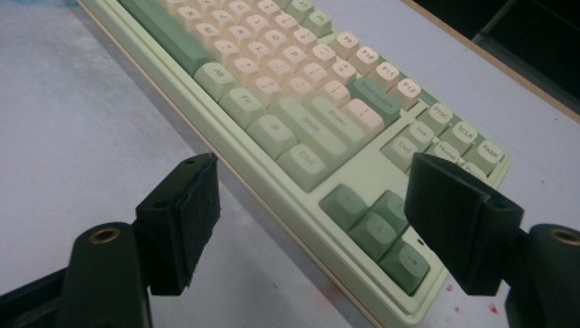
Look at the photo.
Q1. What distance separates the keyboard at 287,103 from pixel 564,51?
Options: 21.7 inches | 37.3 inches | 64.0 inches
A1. 64.0 inches

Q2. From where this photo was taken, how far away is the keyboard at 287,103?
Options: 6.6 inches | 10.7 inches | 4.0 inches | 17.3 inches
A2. 6.6 inches

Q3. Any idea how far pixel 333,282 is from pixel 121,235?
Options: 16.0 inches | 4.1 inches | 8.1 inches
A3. 4.1 inches

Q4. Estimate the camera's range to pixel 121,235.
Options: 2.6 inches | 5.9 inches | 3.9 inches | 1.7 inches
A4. 2.6 inches

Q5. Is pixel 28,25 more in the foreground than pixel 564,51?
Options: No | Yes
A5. Yes

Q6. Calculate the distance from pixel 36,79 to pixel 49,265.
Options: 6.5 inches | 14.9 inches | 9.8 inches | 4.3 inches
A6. 4.3 inches

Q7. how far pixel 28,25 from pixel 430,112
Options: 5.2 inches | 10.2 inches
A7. 10.2 inches

